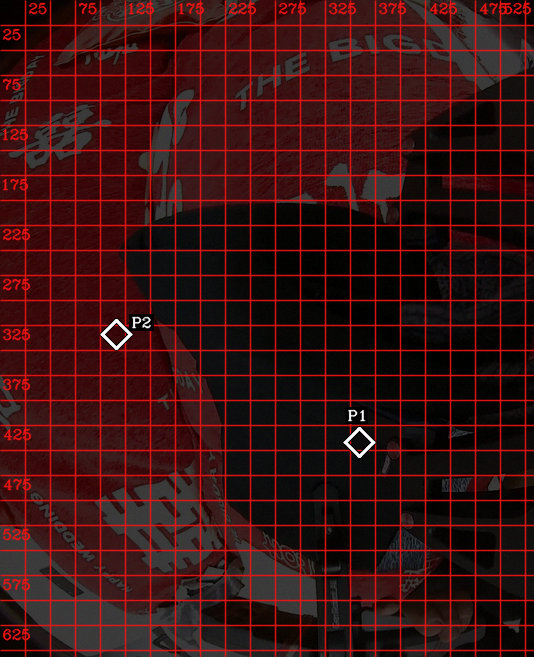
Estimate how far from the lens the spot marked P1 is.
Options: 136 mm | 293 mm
136 mm
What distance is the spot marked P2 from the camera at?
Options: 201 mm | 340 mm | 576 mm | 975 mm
340 mm
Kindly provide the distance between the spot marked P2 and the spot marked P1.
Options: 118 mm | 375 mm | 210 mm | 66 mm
375 mm
